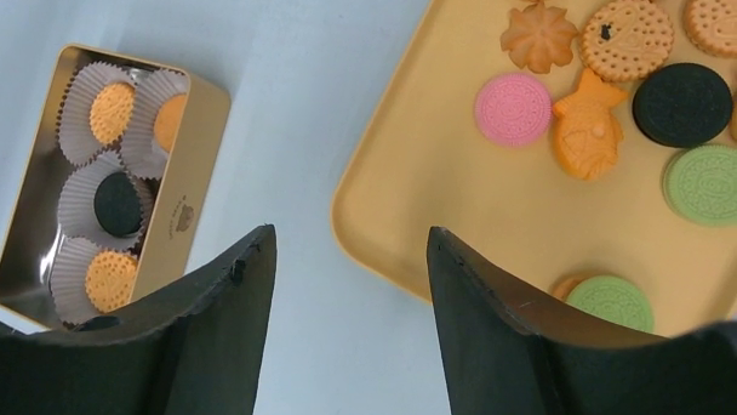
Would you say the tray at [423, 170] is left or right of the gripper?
right
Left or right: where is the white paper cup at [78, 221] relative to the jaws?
left
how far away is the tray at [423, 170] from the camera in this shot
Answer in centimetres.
29.8
